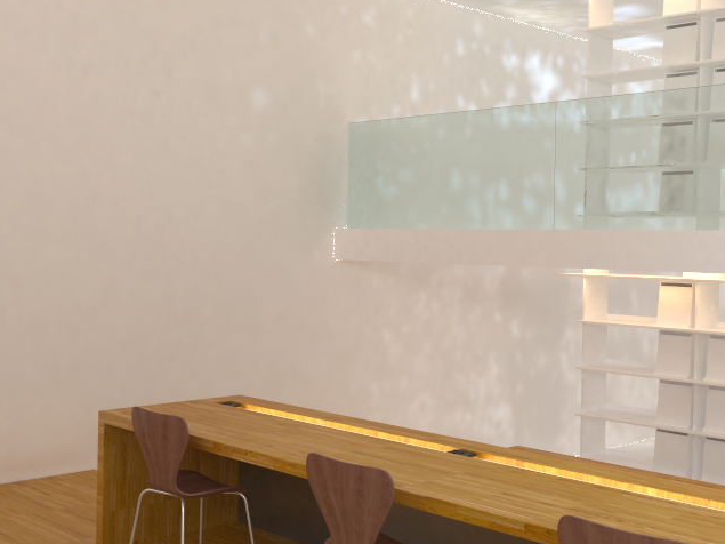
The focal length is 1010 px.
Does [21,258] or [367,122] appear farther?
[367,122]

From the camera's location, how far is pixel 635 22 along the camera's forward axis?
677 cm

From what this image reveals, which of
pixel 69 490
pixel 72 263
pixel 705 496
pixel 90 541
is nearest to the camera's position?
pixel 705 496

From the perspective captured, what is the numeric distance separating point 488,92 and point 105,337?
3962mm

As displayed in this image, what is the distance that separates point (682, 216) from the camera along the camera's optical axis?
5.40 meters

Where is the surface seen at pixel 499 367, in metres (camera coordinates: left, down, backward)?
(-1.17, 0.81, -8.63)

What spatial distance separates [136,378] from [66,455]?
0.60 meters

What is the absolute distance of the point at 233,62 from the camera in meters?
6.62

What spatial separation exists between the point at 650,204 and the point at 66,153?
3313 mm

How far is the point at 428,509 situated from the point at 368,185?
14.2 feet

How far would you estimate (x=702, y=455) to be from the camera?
6.65m

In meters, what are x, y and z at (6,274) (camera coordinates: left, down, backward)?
(1.96, 0.01, -5.63)

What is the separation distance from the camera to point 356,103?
24.2ft

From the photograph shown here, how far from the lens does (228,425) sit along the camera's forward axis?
13.6 feet

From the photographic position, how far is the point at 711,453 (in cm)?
654

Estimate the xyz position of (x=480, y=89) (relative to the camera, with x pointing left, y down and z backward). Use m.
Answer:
(-0.98, -1.51, -8.33)

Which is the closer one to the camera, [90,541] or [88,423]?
[90,541]

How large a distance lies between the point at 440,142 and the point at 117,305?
91.2 inches

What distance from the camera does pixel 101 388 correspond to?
6050 millimetres

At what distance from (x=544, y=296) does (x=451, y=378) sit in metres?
1.38

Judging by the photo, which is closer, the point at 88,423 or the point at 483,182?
the point at 88,423

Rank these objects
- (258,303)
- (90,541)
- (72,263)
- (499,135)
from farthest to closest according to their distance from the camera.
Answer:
(258,303) > (499,135) > (72,263) > (90,541)

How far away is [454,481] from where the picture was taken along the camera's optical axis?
3.24 meters
